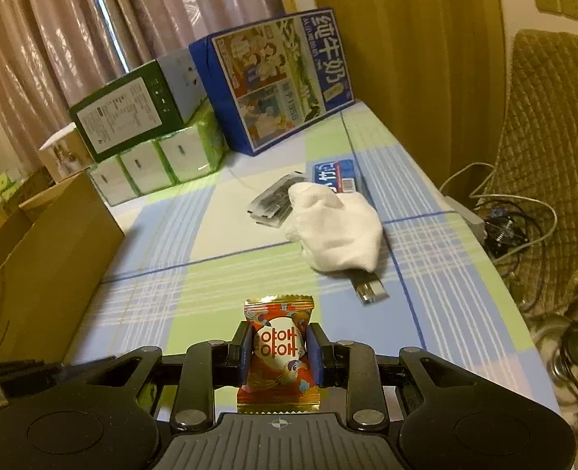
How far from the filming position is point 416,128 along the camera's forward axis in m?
0.707

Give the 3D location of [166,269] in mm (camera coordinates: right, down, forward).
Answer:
(-148, 41, 347)

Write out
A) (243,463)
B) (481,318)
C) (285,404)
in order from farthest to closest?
(481,318) > (285,404) > (243,463)

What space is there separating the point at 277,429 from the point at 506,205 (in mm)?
861

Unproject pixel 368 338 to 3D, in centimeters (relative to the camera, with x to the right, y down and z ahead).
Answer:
(6.2, 7.9, 22.0)

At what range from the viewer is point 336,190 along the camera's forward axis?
0.323 metres

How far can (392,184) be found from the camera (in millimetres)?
364

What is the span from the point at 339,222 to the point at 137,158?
0.397 meters

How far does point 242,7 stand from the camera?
1.127 metres

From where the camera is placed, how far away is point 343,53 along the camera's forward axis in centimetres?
54.3

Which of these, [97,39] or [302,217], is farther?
[97,39]

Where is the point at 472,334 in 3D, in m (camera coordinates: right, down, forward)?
(0.143, 0.074, 0.195)

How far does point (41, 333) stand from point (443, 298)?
412mm

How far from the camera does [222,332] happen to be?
0.258 metres

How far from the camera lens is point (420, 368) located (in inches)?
2.89

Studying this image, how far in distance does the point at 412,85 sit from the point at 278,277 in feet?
2.024

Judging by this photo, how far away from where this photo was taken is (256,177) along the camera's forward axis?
45.8cm

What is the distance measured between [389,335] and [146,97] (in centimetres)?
47.6

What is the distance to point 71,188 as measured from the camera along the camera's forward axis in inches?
12.92

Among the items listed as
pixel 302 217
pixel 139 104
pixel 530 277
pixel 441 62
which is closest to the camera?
pixel 302 217

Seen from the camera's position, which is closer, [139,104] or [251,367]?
[251,367]

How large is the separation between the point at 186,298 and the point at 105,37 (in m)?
1.539

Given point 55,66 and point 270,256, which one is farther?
point 55,66
